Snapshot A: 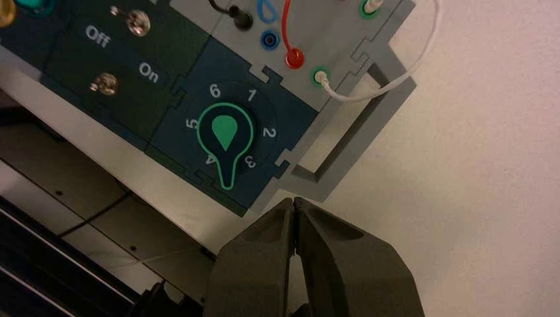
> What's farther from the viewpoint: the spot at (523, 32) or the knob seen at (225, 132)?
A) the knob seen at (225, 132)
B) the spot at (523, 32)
B
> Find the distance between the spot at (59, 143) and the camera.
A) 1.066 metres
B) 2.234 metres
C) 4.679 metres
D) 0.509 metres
D
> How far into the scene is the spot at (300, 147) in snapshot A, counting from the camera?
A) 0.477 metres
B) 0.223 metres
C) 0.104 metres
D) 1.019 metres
B
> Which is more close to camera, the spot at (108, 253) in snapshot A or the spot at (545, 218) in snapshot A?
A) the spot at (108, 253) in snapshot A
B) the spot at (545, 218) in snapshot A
B
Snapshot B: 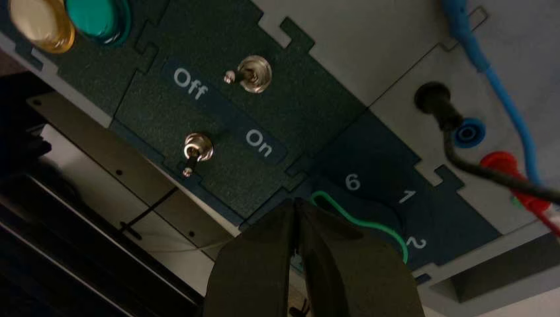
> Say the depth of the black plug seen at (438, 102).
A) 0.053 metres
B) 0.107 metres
B
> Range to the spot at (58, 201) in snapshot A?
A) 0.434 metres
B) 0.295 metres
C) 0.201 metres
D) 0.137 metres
A
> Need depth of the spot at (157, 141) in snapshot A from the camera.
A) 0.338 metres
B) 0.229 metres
B
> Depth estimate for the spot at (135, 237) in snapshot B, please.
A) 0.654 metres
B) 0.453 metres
B
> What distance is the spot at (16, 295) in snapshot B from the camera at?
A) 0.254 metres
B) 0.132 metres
A
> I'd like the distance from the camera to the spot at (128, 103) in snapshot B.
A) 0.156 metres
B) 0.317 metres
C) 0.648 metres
A
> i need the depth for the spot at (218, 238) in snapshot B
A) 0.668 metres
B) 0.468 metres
B
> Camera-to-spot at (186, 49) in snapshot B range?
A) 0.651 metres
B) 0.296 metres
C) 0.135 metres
C
